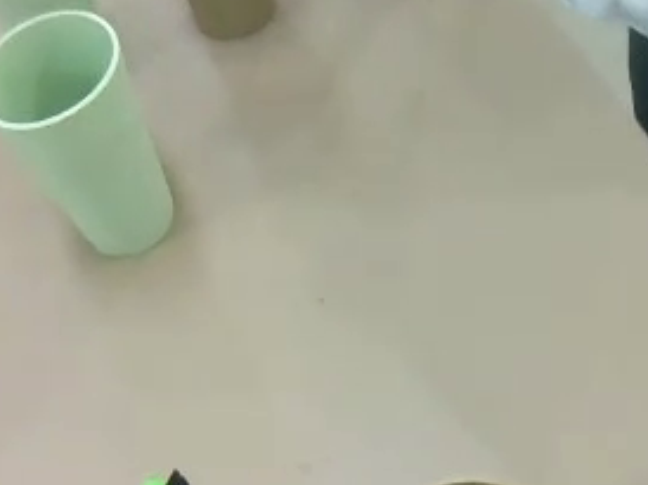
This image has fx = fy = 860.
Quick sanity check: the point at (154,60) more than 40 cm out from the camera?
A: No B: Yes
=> B
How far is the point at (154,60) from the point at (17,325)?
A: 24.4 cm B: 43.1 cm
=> A
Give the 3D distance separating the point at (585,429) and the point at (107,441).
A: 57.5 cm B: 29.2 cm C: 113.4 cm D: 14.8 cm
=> B
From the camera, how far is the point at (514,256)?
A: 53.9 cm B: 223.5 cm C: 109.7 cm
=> A
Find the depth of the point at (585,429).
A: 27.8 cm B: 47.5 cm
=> B
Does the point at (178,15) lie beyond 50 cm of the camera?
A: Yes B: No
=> A
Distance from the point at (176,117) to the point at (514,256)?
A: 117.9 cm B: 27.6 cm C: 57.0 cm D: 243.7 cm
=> B
